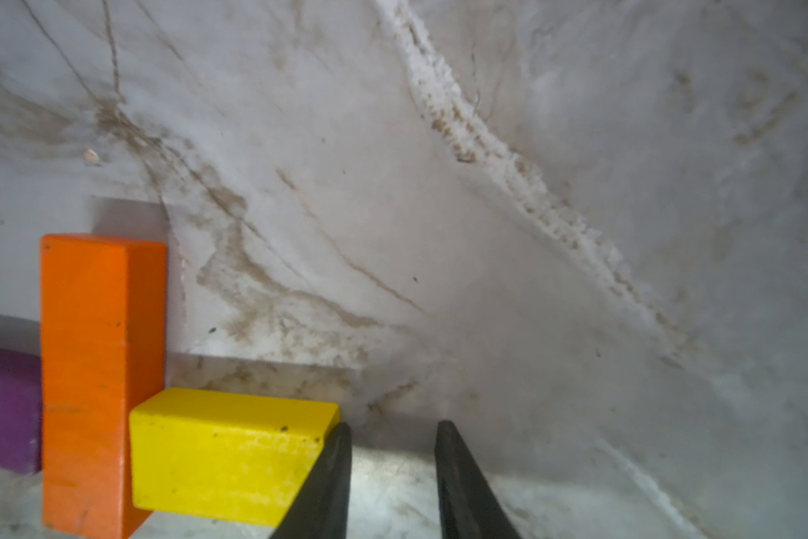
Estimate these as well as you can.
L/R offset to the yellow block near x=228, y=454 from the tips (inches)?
1.9 in left
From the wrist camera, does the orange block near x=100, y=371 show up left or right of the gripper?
left
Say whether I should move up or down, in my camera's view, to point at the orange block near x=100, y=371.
up
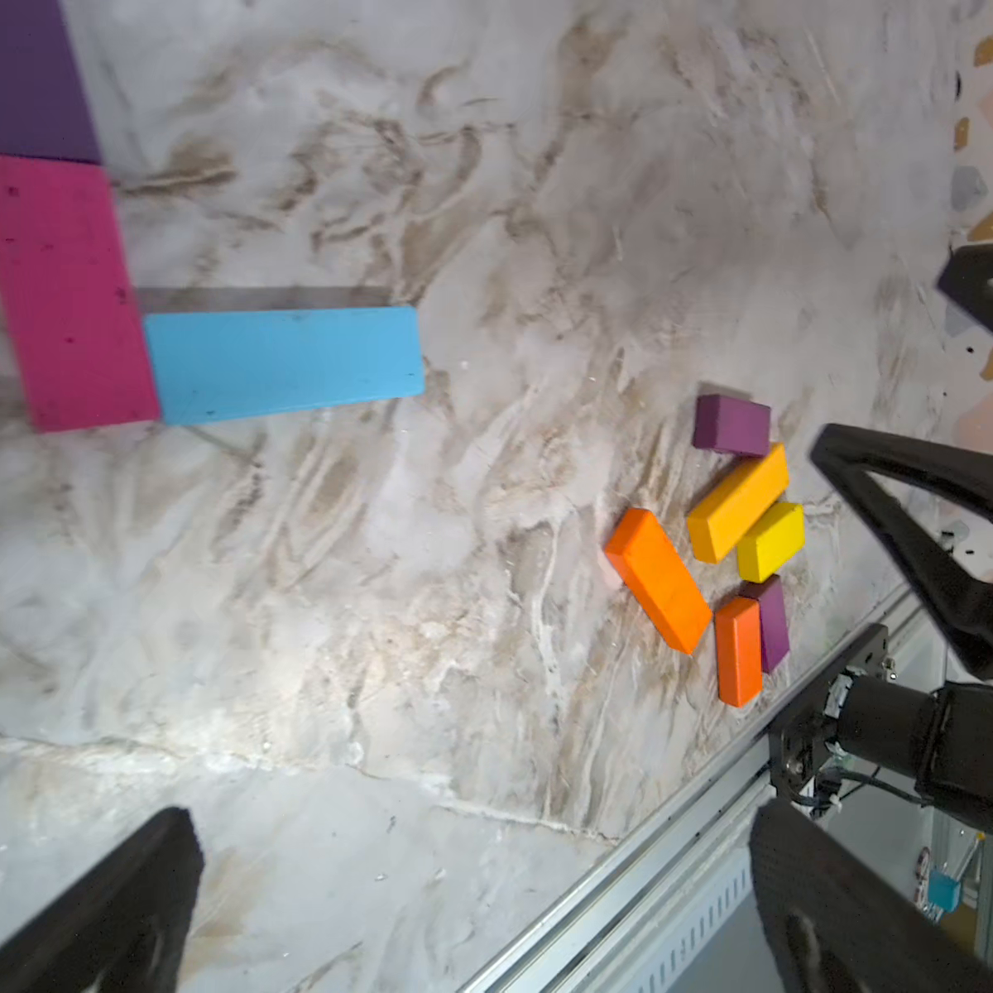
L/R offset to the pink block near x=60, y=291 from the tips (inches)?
4.1 in left
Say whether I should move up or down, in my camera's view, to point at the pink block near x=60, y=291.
up
